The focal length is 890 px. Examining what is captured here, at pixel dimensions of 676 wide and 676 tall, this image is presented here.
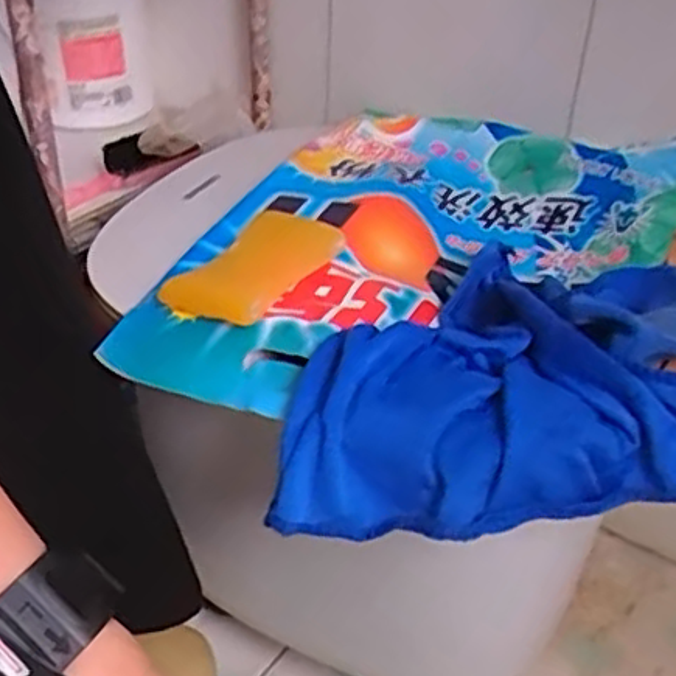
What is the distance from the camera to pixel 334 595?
0.528 meters

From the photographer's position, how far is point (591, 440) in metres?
0.413

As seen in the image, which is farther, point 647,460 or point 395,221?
point 395,221

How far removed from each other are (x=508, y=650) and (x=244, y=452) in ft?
0.628

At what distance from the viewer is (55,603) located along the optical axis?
12.35 inches

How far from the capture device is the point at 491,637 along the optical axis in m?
0.507

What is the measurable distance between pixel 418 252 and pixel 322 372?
166 mm

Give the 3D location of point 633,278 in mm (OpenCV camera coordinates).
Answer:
(167, -33, 524)

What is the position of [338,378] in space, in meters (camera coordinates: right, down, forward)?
(0.000, 0.019, 0.415)

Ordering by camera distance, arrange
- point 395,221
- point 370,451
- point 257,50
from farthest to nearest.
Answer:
point 257,50 → point 395,221 → point 370,451

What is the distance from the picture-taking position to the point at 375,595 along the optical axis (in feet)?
1.704

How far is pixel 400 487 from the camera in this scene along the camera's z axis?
40.2cm

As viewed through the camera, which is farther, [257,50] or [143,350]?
[257,50]

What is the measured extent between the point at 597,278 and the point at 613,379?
121 millimetres

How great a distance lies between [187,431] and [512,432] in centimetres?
19.6

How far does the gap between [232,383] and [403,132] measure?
0.289m

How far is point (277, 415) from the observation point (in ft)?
1.357

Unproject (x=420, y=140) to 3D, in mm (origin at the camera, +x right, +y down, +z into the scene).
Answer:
(57, -140, 641)

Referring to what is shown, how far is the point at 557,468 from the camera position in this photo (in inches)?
16.11

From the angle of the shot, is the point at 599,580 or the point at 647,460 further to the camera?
the point at 599,580

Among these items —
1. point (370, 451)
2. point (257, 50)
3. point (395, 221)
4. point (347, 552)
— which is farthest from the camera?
point (257, 50)

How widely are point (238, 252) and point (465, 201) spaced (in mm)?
188

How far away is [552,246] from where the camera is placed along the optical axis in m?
0.588
